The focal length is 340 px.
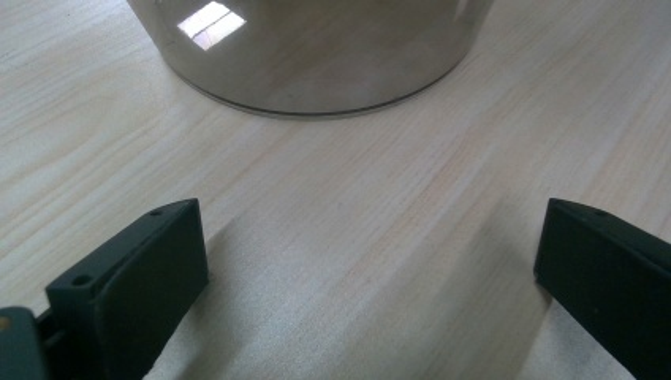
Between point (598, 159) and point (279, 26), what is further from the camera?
point (598, 159)

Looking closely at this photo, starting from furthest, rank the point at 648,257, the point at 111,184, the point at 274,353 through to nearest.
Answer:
the point at 111,184, the point at 274,353, the point at 648,257

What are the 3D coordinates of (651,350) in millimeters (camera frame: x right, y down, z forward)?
(55, 28, 60)

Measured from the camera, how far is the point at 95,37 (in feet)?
0.458

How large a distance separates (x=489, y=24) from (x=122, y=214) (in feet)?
0.514

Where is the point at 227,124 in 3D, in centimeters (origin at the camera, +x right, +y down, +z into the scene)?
(-3.8, -2.3, 11.9)

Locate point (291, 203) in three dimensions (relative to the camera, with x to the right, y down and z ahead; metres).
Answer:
(-0.013, 0.004, 0.106)

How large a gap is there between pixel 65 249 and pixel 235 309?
0.177 ft

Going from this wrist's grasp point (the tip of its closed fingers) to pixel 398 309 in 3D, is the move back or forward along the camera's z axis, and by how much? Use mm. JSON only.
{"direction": "back", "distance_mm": 21}

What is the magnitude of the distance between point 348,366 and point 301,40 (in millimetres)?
87

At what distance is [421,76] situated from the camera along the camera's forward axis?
11.9 centimetres

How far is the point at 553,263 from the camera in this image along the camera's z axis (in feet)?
0.265

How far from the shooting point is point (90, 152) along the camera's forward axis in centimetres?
11.4

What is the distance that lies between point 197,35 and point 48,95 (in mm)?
71

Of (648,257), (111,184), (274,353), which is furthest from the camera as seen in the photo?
(111,184)

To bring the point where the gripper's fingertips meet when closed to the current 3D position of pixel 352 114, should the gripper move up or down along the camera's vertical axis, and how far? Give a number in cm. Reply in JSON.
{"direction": "up", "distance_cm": 3.4}

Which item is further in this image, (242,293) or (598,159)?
(598,159)

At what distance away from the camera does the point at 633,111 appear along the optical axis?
123mm

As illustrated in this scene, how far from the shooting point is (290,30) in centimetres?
9.3

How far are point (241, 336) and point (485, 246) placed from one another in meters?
0.073

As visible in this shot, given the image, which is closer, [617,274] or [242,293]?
[617,274]

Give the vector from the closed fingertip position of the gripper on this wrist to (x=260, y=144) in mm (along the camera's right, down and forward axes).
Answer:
(-35, -23, 2)

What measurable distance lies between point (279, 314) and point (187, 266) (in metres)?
0.028

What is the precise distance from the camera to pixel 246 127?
119mm

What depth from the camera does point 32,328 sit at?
0.047m

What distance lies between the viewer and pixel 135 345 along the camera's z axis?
2.40 inches

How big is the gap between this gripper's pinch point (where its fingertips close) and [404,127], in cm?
3.3
